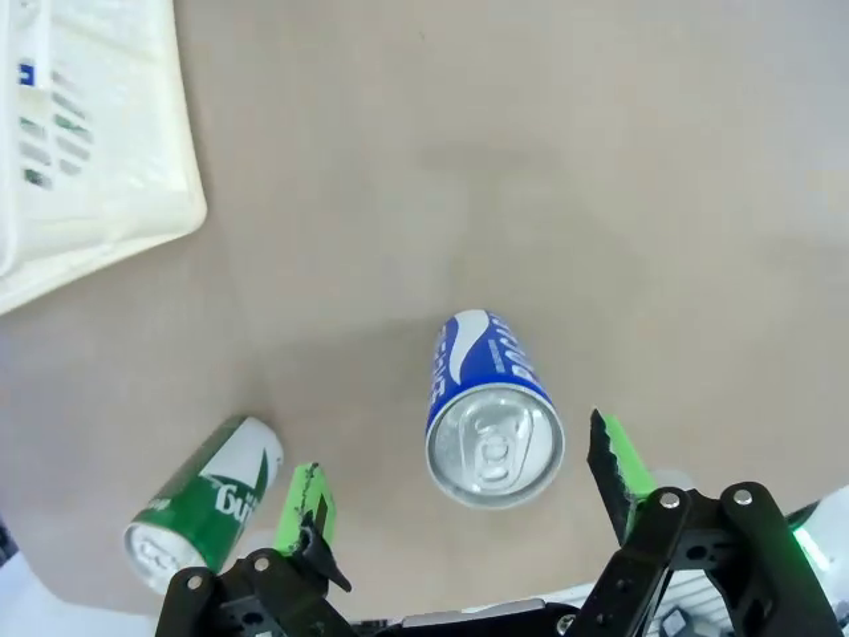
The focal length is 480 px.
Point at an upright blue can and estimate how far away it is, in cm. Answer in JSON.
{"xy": [490, 400], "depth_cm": 17.0}
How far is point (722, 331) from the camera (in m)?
0.29
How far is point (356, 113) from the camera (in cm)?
26.7
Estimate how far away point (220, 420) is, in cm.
31.9
